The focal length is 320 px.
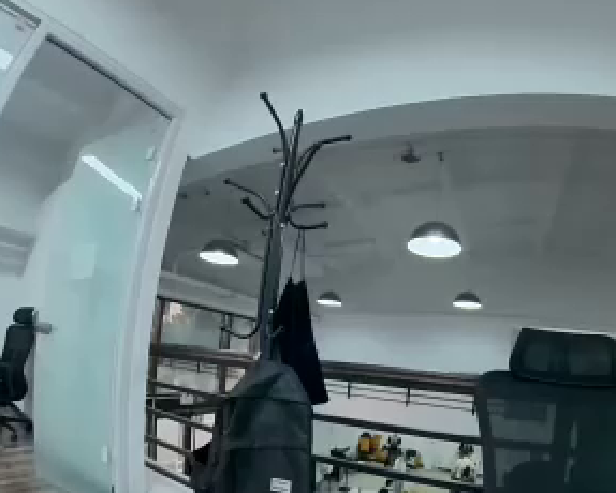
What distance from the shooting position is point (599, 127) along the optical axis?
3.724 feet

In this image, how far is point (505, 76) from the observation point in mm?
1268

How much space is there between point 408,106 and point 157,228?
1461 millimetres

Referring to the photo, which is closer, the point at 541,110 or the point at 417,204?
the point at 541,110

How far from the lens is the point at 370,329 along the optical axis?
20.209 ft

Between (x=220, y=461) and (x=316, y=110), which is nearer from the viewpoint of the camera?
(x=220, y=461)

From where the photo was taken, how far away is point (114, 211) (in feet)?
6.568

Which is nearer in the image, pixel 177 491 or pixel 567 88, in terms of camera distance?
pixel 567 88

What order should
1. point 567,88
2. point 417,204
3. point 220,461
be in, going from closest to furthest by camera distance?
1. point 220,461
2. point 567,88
3. point 417,204

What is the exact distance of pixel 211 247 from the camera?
14.600ft

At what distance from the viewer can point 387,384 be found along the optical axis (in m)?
1.105

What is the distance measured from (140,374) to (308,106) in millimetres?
1682

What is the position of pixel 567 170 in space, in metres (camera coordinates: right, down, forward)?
(2.764, -1.066, 3.024)

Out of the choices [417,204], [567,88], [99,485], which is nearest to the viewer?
[567,88]

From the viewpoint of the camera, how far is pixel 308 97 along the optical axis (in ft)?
6.022

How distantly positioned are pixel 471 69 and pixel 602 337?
1275 millimetres

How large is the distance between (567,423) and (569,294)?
520.3cm

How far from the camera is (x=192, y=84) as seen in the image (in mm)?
2173

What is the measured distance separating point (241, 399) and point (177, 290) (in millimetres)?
5340

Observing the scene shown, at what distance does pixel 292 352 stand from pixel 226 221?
4.425m

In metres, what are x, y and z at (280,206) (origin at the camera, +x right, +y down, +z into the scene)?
(-0.078, -0.111, 0.962)

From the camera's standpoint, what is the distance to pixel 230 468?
1.890 ft

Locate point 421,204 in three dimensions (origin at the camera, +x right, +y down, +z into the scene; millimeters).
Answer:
(1455, -602, 4223)
